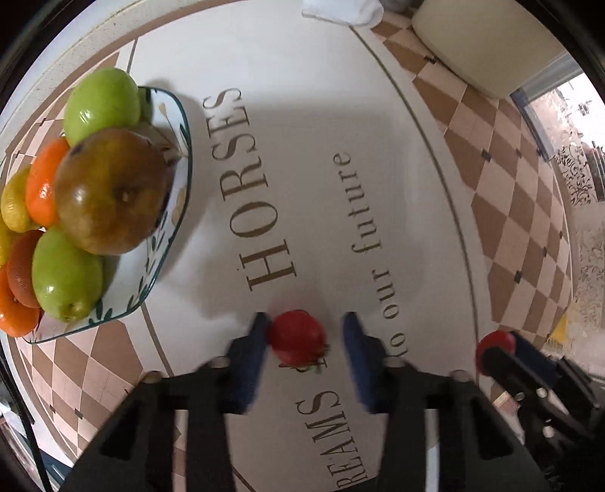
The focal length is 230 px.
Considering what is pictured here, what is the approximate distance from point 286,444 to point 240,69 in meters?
0.28

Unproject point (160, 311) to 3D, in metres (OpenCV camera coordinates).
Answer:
(-0.091, 0.034, 0.123)

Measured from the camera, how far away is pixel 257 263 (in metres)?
0.13

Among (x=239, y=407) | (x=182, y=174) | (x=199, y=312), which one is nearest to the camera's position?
(x=239, y=407)

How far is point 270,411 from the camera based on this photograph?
12.8 centimetres

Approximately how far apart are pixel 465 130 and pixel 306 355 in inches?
8.83

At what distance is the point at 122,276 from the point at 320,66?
0.21 m

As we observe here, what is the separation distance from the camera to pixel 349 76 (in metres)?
0.14

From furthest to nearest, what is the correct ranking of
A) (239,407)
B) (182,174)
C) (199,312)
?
(199,312), (182,174), (239,407)

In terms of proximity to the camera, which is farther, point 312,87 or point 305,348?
point 312,87

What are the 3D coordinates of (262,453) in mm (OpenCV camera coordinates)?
(-31, 148, 126)

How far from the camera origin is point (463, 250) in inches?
5.72

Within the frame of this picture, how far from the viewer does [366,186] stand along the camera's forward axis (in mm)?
138

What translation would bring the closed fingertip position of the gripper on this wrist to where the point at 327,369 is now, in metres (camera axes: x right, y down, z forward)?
(0.015, 0.035, 0.002)

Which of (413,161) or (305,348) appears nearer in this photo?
(305,348)

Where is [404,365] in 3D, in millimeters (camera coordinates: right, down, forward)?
(38, 41, 76)

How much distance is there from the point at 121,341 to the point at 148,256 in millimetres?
74

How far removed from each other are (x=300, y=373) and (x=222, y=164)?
138 millimetres

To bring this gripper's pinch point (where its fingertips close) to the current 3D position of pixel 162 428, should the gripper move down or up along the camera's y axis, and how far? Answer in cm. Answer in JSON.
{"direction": "down", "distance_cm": 1.9}

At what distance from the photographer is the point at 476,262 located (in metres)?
0.15

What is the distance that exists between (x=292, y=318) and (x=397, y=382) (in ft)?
0.20

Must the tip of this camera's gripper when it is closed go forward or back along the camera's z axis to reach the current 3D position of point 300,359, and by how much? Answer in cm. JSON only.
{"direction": "back", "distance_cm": 2.1}

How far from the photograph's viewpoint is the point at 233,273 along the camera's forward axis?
128 mm

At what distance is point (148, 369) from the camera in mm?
120

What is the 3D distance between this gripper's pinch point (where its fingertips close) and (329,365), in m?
0.04

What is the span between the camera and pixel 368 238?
0.14m

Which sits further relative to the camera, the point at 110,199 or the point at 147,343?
the point at 147,343
